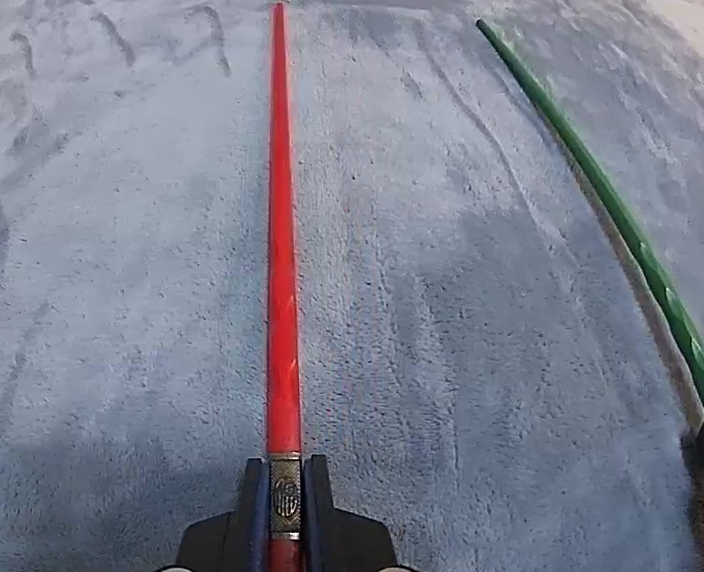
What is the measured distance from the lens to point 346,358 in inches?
5.57

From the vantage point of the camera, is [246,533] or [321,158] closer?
[246,533]

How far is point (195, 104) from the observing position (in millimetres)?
186

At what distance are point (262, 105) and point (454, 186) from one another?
72mm

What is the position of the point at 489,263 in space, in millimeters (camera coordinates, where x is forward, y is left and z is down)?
(165, -41, -7)

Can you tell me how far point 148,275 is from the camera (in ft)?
0.478

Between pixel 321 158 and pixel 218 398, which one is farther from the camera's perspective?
pixel 321 158

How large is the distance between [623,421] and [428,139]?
0.369 feet

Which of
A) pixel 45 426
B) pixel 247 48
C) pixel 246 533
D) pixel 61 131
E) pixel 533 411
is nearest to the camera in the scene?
pixel 246 533

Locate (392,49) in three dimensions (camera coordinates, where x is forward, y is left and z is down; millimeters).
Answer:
(219, -19, -99)

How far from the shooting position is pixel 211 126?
0.180 m

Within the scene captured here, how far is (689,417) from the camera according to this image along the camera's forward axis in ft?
0.483

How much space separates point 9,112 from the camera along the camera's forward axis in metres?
0.175

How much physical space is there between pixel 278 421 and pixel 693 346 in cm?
12.8

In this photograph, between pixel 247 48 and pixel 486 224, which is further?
pixel 247 48

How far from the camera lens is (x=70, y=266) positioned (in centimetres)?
14.3

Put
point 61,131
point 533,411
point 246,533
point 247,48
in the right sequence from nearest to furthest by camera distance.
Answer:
1. point 246,533
2. point 533,411
3. point 61,131
4. point 247,48

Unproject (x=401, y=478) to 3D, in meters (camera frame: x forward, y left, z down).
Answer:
(0.126, -0.012, 0.045)

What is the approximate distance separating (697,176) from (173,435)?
22.9cm

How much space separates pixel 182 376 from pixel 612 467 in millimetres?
117

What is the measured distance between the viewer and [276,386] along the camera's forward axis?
13.2 cm

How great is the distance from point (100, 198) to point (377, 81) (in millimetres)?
112

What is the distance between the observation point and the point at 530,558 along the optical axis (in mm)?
119
